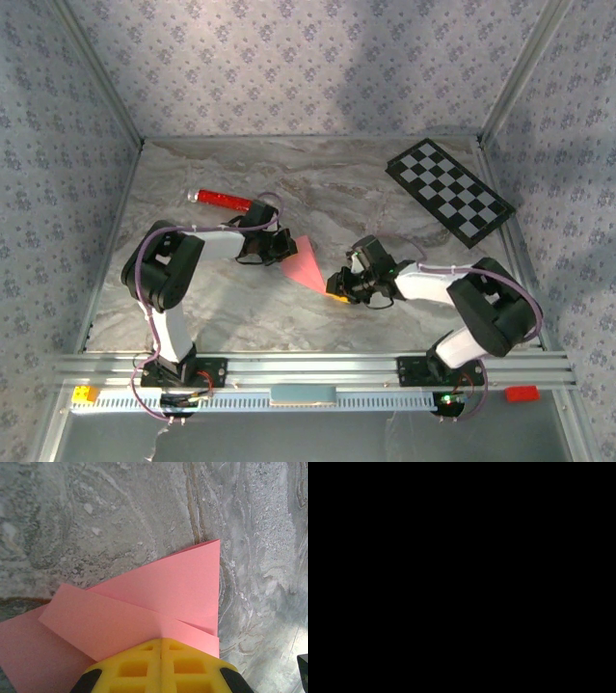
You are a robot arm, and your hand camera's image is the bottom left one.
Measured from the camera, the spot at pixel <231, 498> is 10 cm away.
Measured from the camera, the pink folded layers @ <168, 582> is 8 cm away.
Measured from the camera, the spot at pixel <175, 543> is 8 cm away.
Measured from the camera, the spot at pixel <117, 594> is 7 cm away.
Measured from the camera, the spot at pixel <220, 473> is 9 cm away.
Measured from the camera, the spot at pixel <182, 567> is 9 cm away.
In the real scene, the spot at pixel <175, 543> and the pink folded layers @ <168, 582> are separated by 2 cm, point to point.
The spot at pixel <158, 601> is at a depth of 8 cm.
